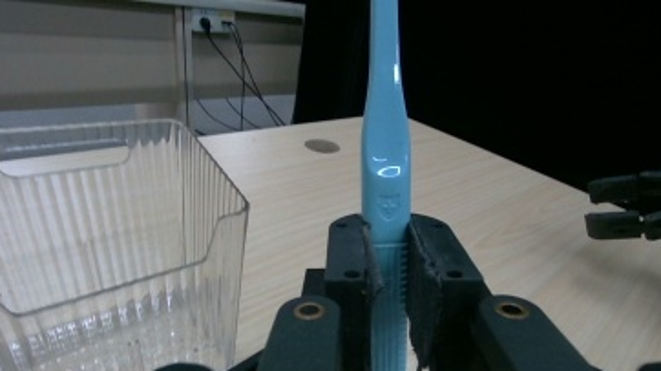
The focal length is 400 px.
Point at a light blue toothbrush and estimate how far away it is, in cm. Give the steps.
Pixel: (384, 127)
Edge pixels: (366, 219), (408, 219)
Size in the image = 408 − 366 = 42 px
True size ≈ 1.0 cm
Depth = focal length × true size ÷ size in the image = 400 × 1.0 ÷ 42 = 9.5 cm
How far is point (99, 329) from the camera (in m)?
0.15
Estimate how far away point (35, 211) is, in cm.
19.4
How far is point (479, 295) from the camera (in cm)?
7.5
